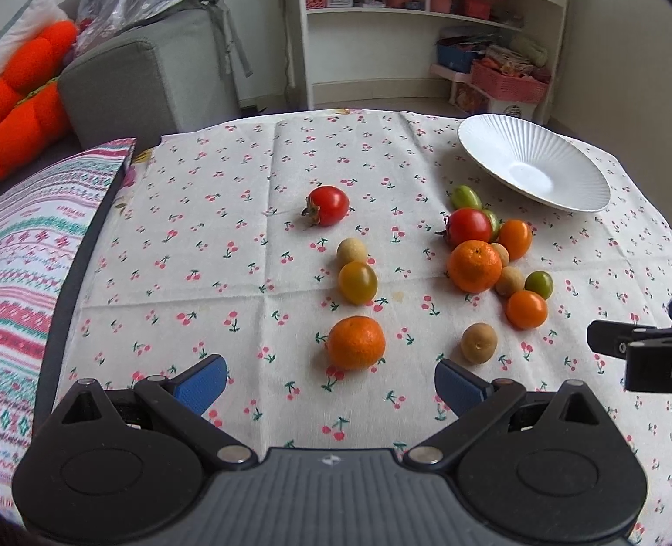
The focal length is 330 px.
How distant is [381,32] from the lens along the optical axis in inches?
42.30

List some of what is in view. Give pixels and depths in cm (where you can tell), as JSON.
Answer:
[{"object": "cherry-print tablecloth", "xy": [236, 231], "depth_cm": 30.1}, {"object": "striped cushion", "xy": [31, 258]}, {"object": "empty white ribbed plate", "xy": [571, 179], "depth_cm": 33.1}, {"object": "grey sofa", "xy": [144, 78], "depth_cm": 34.5}, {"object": "small mandarin", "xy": [356, 343], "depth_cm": 19.4}, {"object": "larger mandarin", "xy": [475, 266], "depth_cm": 22.8}]

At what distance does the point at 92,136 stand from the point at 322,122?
1.241 ft

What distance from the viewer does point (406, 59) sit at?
3.899 ft

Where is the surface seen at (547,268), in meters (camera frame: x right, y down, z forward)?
(0.202, -0.006, 0.262)

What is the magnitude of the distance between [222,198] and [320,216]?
0.125 m

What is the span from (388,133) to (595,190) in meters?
0.286

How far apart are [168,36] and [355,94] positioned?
1.078m

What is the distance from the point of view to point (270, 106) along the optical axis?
1178 mm

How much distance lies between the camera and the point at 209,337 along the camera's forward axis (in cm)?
23.1

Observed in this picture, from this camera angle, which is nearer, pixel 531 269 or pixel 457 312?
pixel 457 312

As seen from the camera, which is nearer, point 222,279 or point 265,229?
point 222,279

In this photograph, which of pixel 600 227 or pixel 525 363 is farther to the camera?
pixel 600 227

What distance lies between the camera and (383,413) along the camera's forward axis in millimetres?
193

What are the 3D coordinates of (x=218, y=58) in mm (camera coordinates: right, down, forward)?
(-313, -585, 696)

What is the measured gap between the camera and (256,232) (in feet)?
0.984

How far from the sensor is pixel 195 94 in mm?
504

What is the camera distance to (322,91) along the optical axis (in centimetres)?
123.8
